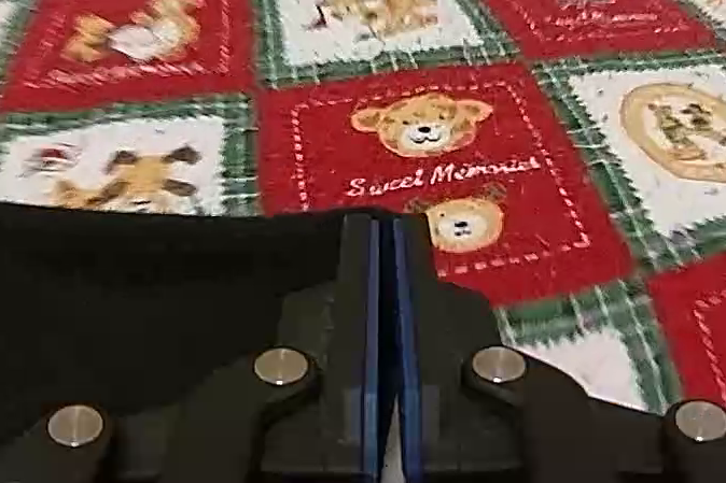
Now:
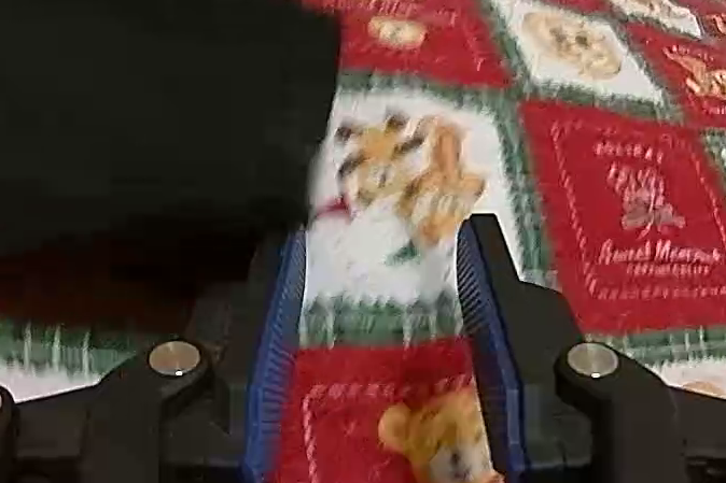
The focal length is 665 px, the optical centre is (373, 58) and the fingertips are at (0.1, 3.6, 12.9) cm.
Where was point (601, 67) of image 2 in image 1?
out of view
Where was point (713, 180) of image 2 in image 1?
out of view
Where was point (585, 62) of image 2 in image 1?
[711, 163]
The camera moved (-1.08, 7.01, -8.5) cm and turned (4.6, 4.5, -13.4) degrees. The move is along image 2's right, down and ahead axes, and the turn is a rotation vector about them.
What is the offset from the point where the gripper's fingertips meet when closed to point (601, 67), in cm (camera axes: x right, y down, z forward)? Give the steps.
Match in image 1: out of view, so can't triangulate
Estimated depth ≈ 28.4 cm
Right of the camera ≈ 10.1 cm
Down from the camera ≈ 0.4 cm
From the fingertips = (right, down, depth) - fingertips = (10.1, 0.4, 28.4) - (0.1, 3.6, 12.9) = (10.0, -3.2, 15.5) cm
Between the fingers? no
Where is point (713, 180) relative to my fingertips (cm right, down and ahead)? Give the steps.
Match in image 1: out of view, so can't triangulate
Estimated depth ≈ 24.6 cm
Right of the camera ≈ 14.0 cm
Down from the camera ≈ 5.0 cm
From the fingertips = (right, down, depth) - fingertips = (14.0, 5.0, 24.6) - (0.1, 3.6, 12.9) = (13.9, 1.4, 11.7) cm
Between the fingers? no
